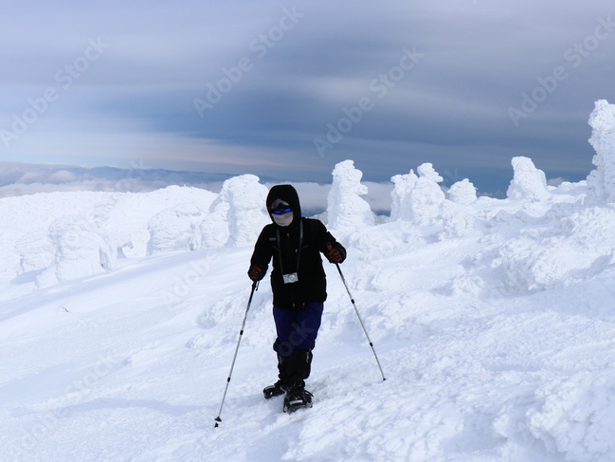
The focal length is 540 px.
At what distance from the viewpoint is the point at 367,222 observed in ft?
173

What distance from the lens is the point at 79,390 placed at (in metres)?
11.3

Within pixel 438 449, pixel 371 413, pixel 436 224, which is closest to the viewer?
pixel 438 449

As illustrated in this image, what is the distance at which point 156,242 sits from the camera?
54.8 m

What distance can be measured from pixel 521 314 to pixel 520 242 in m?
4.78

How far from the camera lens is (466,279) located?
12362 mm

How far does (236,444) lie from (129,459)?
147 centimetres

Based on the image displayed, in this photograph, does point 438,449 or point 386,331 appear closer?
point 438,449

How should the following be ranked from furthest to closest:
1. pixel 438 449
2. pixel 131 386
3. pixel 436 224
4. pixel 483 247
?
pixel 436 224
pixel 483 247
pixel 131 386
pixel 438 449

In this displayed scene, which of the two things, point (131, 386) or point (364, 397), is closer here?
point (364, 397)

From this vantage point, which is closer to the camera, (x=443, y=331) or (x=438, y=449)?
(x=438, y=449)

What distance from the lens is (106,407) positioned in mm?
9274

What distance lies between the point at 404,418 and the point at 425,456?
0.62 meters

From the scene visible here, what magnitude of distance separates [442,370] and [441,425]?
1676mm

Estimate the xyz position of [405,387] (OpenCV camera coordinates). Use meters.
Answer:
(1.15, 1.85, 6.36)

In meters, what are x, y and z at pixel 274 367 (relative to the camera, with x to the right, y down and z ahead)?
(-0.58, 2.39, 9.41)

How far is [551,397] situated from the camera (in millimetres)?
4670

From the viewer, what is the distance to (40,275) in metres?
53.7

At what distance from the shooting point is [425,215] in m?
54.2

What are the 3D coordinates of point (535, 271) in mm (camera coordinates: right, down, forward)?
(4703, 849, 11200)

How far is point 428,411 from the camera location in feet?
17.7

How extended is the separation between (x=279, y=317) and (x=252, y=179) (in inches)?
1340

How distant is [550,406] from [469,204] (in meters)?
57.8
